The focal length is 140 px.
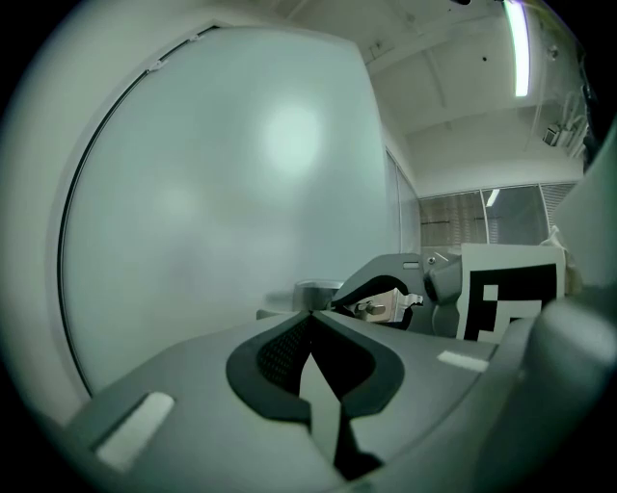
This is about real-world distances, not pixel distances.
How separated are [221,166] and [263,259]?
357 millimetres

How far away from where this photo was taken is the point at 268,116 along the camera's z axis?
50.4cm

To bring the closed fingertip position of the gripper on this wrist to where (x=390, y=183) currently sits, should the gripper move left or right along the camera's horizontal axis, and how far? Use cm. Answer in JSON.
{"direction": "right", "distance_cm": 80.3}

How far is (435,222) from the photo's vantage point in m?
2.31

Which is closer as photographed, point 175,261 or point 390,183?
point 175,261

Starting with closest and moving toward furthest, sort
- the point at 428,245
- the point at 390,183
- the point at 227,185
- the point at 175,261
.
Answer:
1. the point at 175,261
2. the point at 227,185
3. the point at 390,183
4. the point at 428,245

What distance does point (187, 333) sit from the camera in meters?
0.33

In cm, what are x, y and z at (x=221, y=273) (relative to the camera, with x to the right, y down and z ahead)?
(-27.9, 9.3, 41.4)

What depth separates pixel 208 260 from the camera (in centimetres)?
39.1

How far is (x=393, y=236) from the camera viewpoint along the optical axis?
49.83 inches

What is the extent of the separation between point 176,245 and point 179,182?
0.615ft

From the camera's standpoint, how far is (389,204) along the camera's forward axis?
122.5 centimetres

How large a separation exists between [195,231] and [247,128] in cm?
43.8

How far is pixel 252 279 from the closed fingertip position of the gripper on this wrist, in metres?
0.43

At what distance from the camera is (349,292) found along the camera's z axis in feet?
0.51

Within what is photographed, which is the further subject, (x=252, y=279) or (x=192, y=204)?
(x=252, y=279)

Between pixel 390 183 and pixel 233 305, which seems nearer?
pixel 233 305

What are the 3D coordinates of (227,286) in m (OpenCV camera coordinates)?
(-0.267, 0.136, 0.425)

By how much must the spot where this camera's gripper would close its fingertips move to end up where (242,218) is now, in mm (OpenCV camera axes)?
(-234, -144, 351)

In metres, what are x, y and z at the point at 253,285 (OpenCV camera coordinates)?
(-0.198, 0.143, 0.480)

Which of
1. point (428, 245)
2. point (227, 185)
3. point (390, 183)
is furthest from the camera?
point (428, 245)

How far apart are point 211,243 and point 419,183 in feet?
10.02

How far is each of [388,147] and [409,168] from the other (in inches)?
36.78

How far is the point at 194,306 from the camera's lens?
0.35 m

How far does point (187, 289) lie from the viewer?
0.34 meters

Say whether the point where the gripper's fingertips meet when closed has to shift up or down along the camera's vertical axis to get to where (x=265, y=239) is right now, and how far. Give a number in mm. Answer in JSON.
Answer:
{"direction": "up", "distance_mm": 73}

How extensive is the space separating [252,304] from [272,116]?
79.5 centimetres
